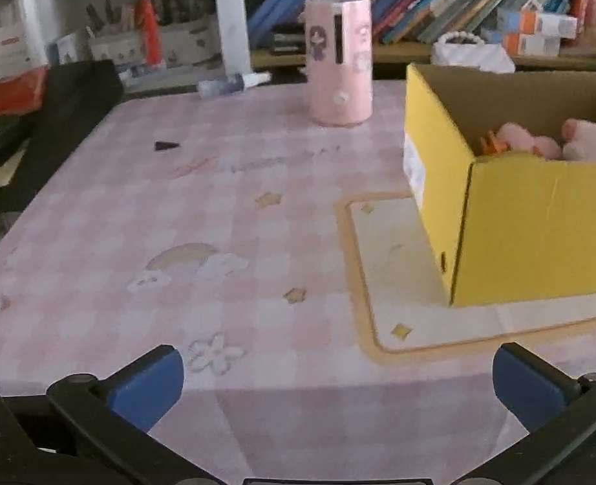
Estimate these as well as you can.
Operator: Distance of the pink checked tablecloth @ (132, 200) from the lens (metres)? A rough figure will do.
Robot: 0.51 metres
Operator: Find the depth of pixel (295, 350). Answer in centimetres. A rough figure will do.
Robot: 33 centimetres
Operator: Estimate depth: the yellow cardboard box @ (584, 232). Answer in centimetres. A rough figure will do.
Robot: 30 centimetres
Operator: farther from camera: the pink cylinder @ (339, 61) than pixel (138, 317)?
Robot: yes
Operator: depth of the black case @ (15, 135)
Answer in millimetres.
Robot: 613 millimetres
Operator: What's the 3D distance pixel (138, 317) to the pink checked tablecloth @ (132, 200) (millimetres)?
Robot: 188 millimetres
